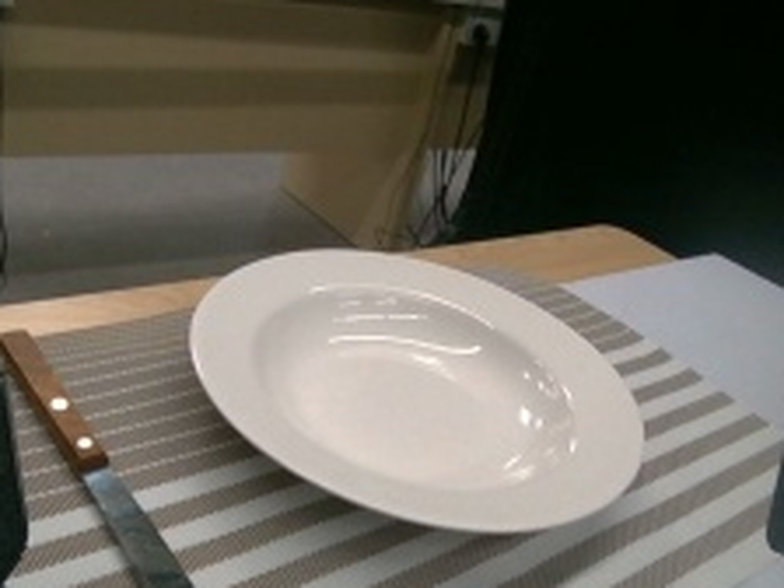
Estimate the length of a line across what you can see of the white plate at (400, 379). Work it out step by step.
Actual size ≈ 20.4 cm
Edges: (194, 316), (639, 464)
Size in the image = √((639 - 194)² + (464 - 316)²) = 469 px
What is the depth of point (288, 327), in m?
0.382
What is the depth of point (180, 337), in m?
0.401
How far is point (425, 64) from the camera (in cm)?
184.8
